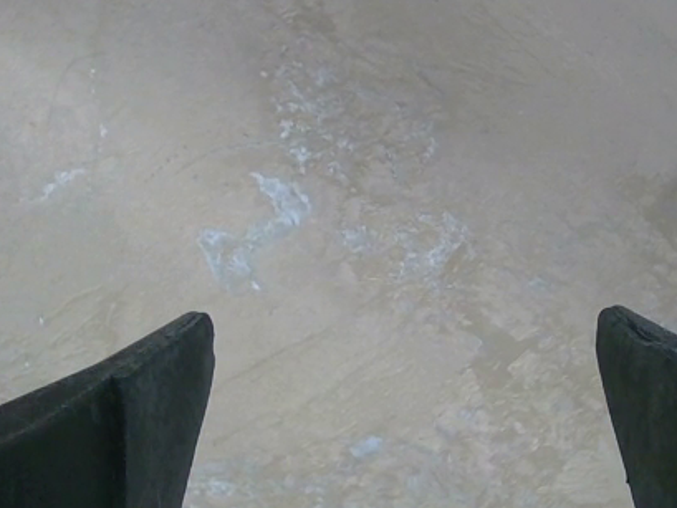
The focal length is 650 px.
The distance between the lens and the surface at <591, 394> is 32.8 centimeters.
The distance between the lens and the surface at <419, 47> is 32.8 centimeters.
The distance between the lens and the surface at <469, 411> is 32.1 centimeters.
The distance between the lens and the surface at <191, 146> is 31.4 centimeters.
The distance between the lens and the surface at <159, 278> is 30.9 centimeters.
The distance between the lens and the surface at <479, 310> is 32.4 centimeters.
